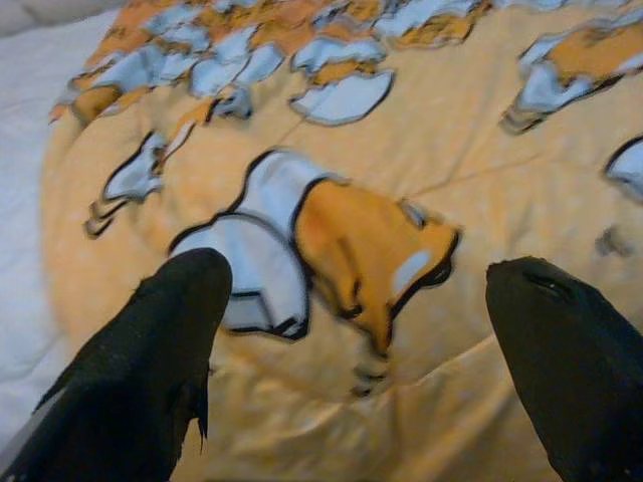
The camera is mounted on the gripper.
The range from the camera to the spot at pixel (x=68, y=184) is 39.8 centimeters.
The z-distance from the camera to the spot at pixel (x=415, y=455) is 34.4 centimeters.
From where the picture was taken, the spot at pixel (x=298, y=198) is about 31.9 centimeters away.
The distance from the camera to the spot at pixel (x=589, y=253) is 31.4 centimeters.
Looking through the camera, the spot at pixel (x=336, y=60) is about 57.1 centimeters away.
Taking depth into account, the spot at pixel (x=298, y=198) and the spot at pixel (x=336, y=60) are 33.7 centimeters apart.
Between the spot at pixel (x=50, y=35) and the spot at pixel (x=484, y=135), the one more in the foreground is the spot at pixel (x=484, y=135).
